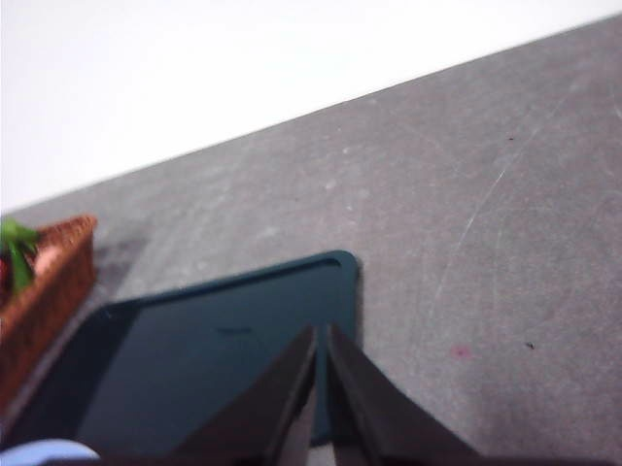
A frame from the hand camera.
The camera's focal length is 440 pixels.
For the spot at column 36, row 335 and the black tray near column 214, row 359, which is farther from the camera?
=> That's the spot at column 36, row 335.
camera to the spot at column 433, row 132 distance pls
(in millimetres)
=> I'd say 505mm.
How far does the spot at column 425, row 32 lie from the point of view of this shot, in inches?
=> Estimated at 25.1in.
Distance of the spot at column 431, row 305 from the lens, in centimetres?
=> About 28.9cm.
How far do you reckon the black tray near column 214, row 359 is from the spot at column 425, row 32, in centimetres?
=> The distance is about 55.1cm.
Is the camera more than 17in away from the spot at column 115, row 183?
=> yep
